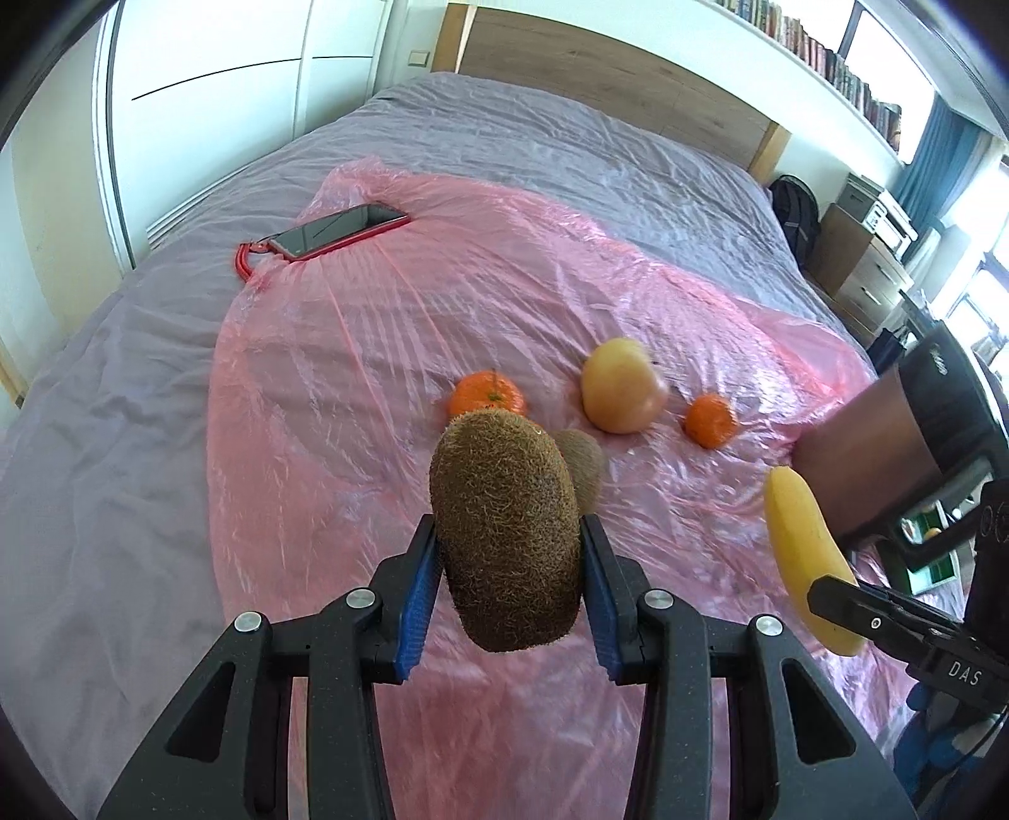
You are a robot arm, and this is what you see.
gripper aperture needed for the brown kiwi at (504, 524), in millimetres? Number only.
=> 36
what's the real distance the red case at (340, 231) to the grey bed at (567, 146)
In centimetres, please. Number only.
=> 79.4
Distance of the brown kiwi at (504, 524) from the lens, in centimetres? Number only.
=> 8.8
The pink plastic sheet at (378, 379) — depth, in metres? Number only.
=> 0.229
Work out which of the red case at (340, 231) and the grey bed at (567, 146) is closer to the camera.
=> red case
